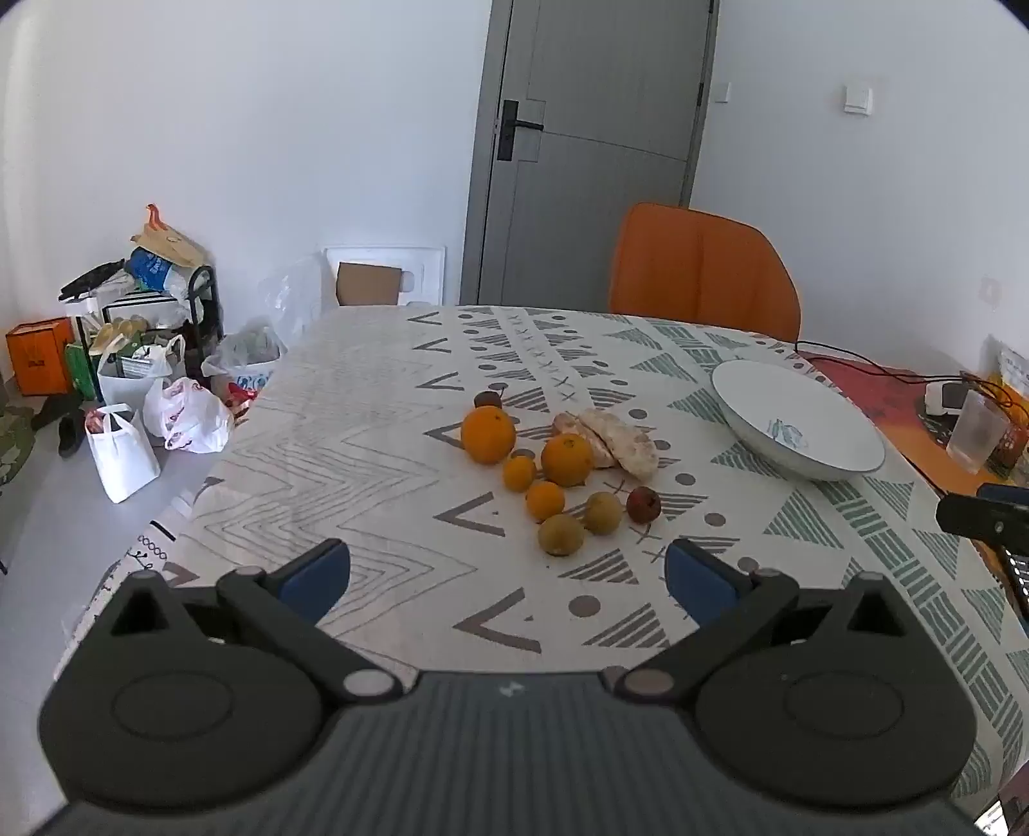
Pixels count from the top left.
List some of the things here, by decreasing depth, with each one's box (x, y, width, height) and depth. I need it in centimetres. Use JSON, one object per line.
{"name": "brown cardboard piece", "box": [336, 262, 66, 43], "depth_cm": 167.6}
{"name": "white plastic bag", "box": [258, 252, 81, 96], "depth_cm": 151.2}
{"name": "white plastic bag", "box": [201, 323, 86, 76], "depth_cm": 150.0}
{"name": "gray door", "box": [478, 0, 232, 311], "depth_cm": 147.9}
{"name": "white plastic bag", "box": [163, 265, 41, 60], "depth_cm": 134.8}
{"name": "white plastic bag", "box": [98, 335, 87, 77], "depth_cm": 125.0}
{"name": "white plastic bag", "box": [144, 377, 89, 76], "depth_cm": 125.0}
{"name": "white tote bag", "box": [86, 404, 74, 99], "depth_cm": 108.4}
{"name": "orange chair", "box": [609, 203, 192, 139], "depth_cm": 88.2}
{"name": "white plate", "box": [712, 360, 173, 120], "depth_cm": 46.7}
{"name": "orange fruit", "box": [460, 406, 56, 59], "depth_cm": 34.4}
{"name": "orange fruit", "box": [540, 433, 53, 54], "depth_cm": 33.5}
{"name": "orange fruit", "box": [502, 456, 34, 37], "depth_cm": 33.0}
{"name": "dark red round fruit", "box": [626, 486, 35, 39], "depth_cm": 31.3}
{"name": "orange fruit", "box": [525, 481, 40, 42], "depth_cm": 31.0}
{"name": "green round fruit", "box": [583, 491, 40, 44], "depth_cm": 30.2}

